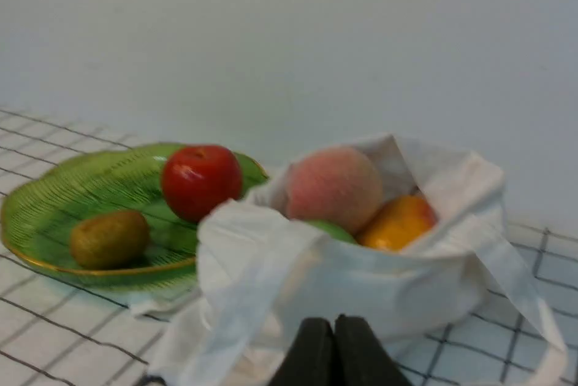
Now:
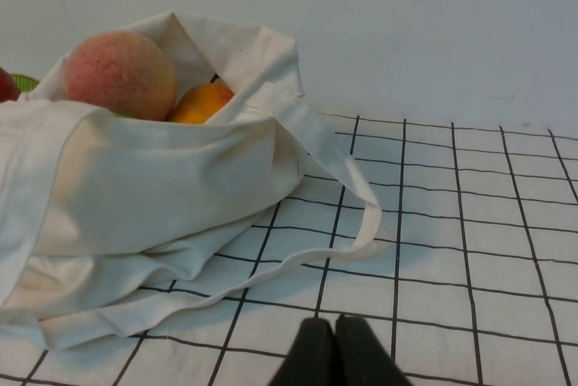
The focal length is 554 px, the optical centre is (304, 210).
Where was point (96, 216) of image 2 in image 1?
[300, 321]
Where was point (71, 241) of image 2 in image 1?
[273, 336]
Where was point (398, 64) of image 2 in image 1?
out of view
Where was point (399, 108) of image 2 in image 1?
out of view
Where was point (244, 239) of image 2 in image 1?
[417, 350]
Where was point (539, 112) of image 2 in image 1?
out of view
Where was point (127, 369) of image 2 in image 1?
out of view
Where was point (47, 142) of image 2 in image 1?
[277, 260]
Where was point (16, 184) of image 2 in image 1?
[248, 292]
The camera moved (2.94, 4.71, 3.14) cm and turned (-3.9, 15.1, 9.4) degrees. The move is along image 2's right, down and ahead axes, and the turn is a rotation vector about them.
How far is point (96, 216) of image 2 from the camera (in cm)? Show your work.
Match in image 1: (300, 321)
Lens distortion: small
Corrected for the turn = (300, 321) rotated by (3.9, -15.1, -9.4) degrees = (168, 297)
Disparity in y = 297 - 216 = 81 px
Pixels from centre = 297 - 210 = 87 px
Depth = (focal length * move down - pixels from centre * move ahead) / disparity = (554 * 4.71 - 87 * 3.14) / 81 = (2609.34 - 273.18) / 81 = 2336.16 / 81 = 28.8 cm
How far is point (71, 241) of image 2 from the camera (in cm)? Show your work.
Match in image 1: (273, 336)
Lens distortion: small
Corrected for the turn = (273, 336) rotated by (3.9, -15.1, -9.4) degrees = (142, 317)
Disparity in y = 317 - 241 = 76 px
Pixels from centre = 317 - 210 = 107 px
Depth = (focal length * move down - pixels from centre * move ahead) / disparity = (554 * 4.71 - 107 * 3.14) / 76 = (2609.34 - 335.98) / 76 = 2273.36 / 76 = 29.9 cm
